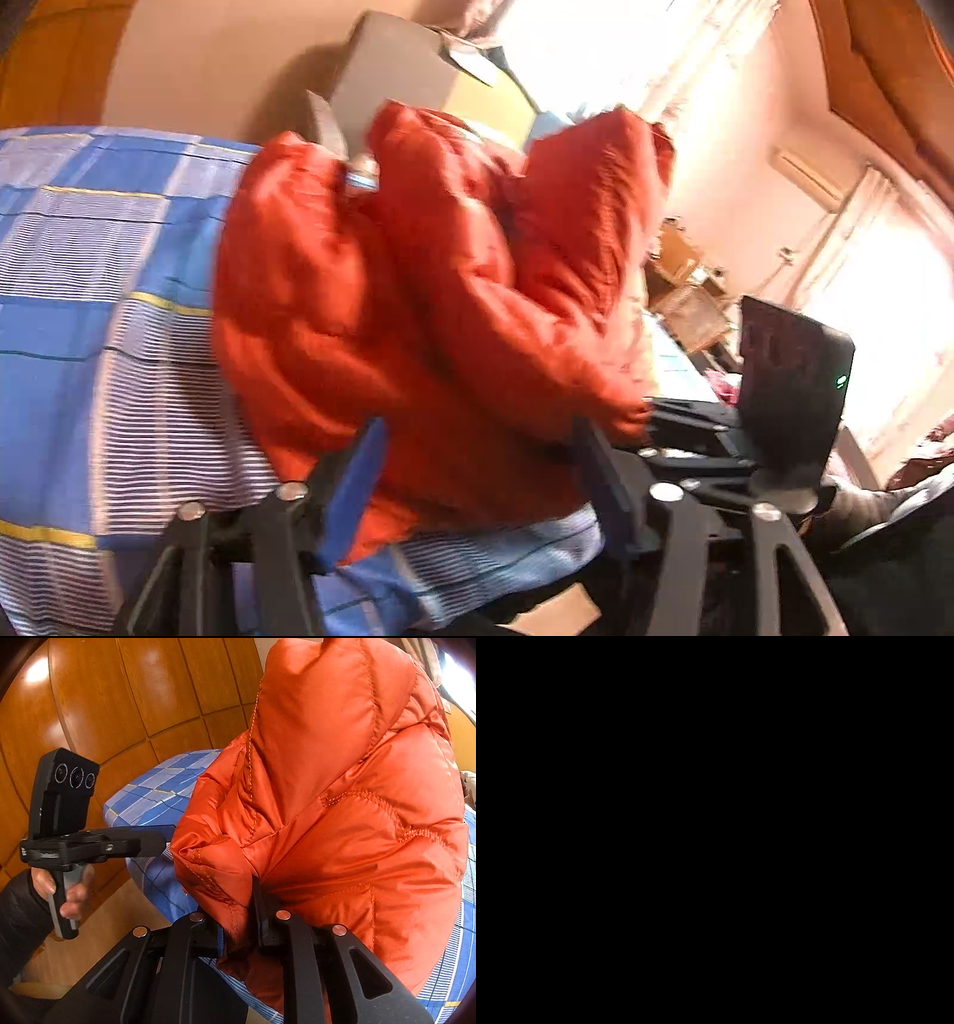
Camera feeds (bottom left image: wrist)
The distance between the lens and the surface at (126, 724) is 0.700 m.
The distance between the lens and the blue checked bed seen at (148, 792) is 0.576 m.
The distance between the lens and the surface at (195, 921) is 0.074 m.
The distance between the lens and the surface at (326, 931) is 0.065 m.
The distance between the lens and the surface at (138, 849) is 0.164 m.
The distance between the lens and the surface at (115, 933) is 0.772 m.
